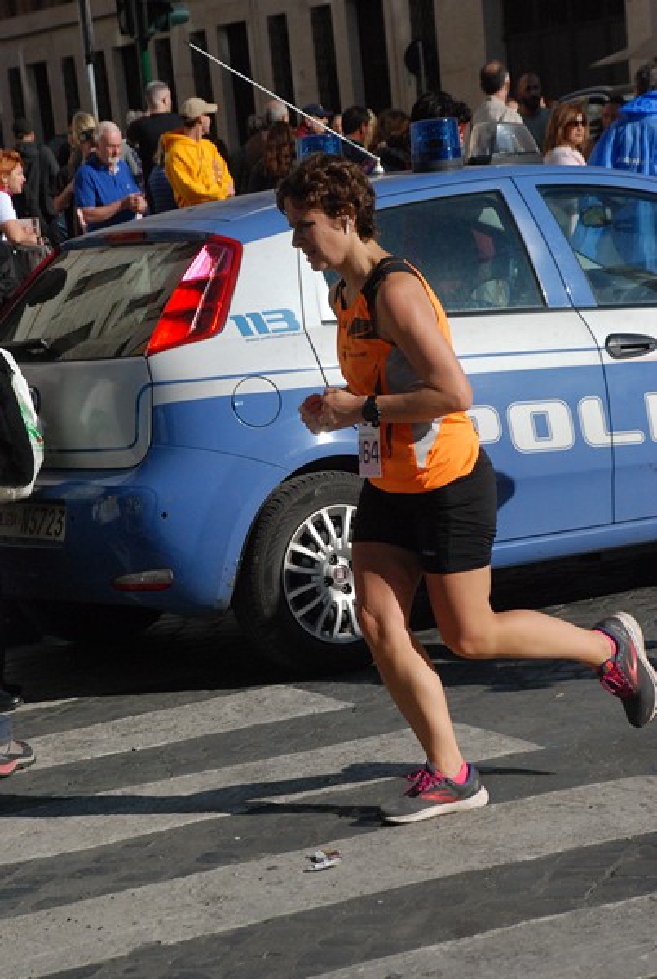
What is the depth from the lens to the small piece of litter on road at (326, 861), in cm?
515.2
